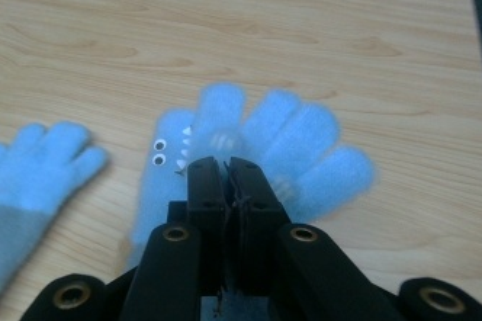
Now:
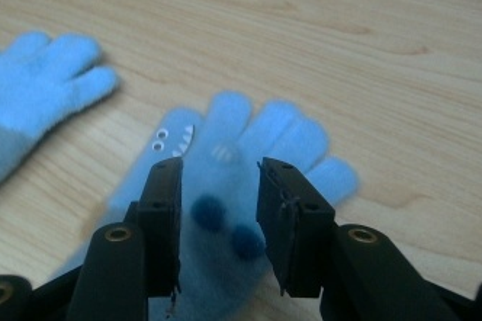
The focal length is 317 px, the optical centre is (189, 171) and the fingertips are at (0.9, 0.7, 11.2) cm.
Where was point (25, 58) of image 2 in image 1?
[29, 149]
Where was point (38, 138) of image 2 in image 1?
[54, 213]
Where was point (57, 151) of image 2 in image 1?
[69, 221]
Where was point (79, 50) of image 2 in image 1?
[71, 135]
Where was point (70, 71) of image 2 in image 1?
[68, 155]
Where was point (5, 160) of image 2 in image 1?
[32, 235]
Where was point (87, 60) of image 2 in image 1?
[79, 142]
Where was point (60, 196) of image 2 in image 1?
[79, 256]
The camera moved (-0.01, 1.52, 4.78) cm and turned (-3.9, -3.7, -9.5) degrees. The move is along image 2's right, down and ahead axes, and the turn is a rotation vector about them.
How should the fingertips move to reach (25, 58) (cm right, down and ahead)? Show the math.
Same point in image 1: (29, 149)
Lens distortion: small
With the camera's turn undone = (29, 149) rotated by (3.9, 3.7, 9.5) degrees = (60, 104)
Parallax in y = 104 - 58 = 46 px
Pixels from centre = 104 - 171 = -67 px
Depth = (focal length * move down - pixels from centre * move ahead) / parallax = (317 * 1.52 - (-67) * 4.78) / 46 = (481.84 - (-320.26)) / 46 = 802.1 / 46 = 17.4 cm
Right of the camera = (x - centre x) * depth / focal length = (25 - 189) * 17.4 / 317 = -9.0 cm
Down from the camera = (y - centre y) * depth / focal length = (58 - 171) * 17.4 / 317 = -6.2 cm
From the fingertips = (right, down, depth) - fingertips = (-9.0, -6.2, 17.4) - (0.9, 0.7, 11.2) = (-9.9, -6.9, 6.2) cm
Would the fingertips close on that exact spot? no
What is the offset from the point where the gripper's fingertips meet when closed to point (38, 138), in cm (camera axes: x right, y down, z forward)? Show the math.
Same point in image 1: (54, 213)
Lens distortion: small
With the camera's turn undone = (54, 213) rotated by (3.9, 3.7, 9.5) degrees = (75, 170)
Parallax in x = 75 - 38 = 37 px
Pixels from centre = 75 - 189 = -114 px
Depth = (focal length * move right - pixels from centre * move ahead) / parallax = (317 * (-0.01) - (-114) * 4.78) / 37 = (-3.17 - (-544.92)) / 37 = 541.75 / 37 = 14.6 cm
Right of the camera = (x - centre x) * depth / focal length = (38 - 189) * 14.6 / 317 = -7.0 cm
Down from the camera = (y - centre y) * depth / focal length = (138 - 171) * 14.6 / 317 = -1.5 cm
From the fingertips = (right, down, depth) - fingertips = (-7.0, -1.5, 14.6) - (0.9, 0.7, 11.2) = (-7.9, -2.2, 3.4) cm
Would the fingertips close on that exact spot? no
